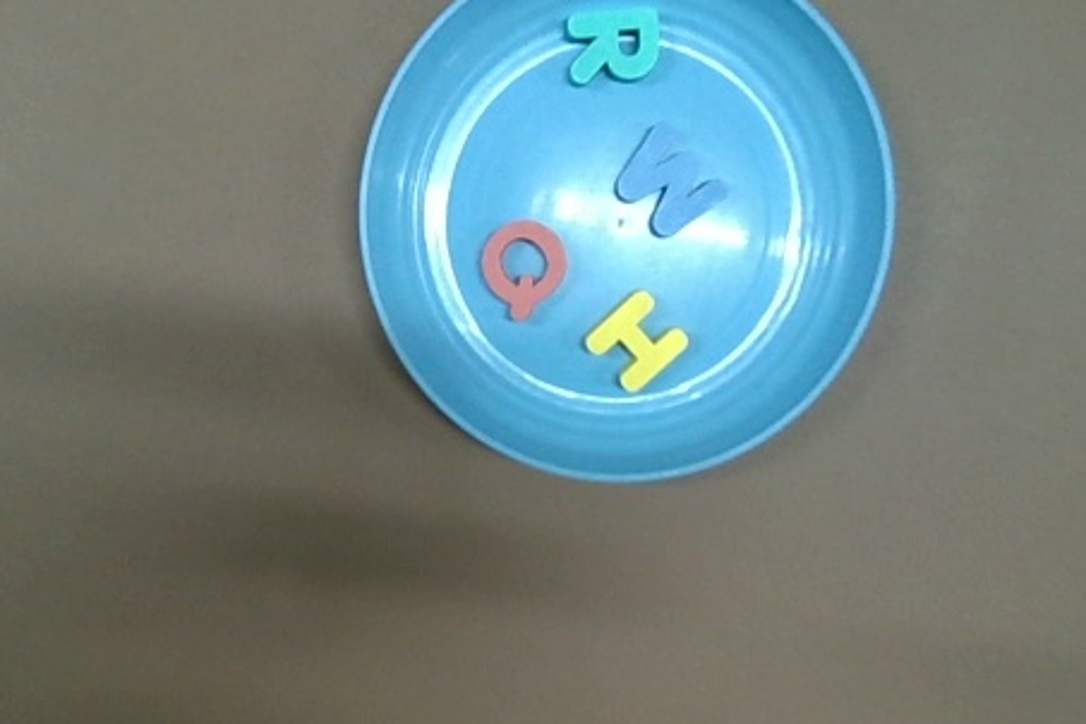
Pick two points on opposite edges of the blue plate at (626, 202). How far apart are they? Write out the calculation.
Physical size ~ 19.6 cm
Opposite edges: (360, 208), (893, 208)
Size in the image = 893 - 360 = 533 px
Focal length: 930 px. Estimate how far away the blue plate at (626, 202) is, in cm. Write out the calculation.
Depth = focal length * physical size / size in the image = 930 * 19.6 / 533 = 34.2 cm
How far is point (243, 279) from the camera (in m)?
0.370
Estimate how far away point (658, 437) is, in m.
0.365
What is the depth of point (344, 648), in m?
0.397
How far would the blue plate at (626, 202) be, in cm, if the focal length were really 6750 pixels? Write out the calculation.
Depth = focal length * physical size / size in the image = 6750 * 19.6 / 533 = 248.2 cm
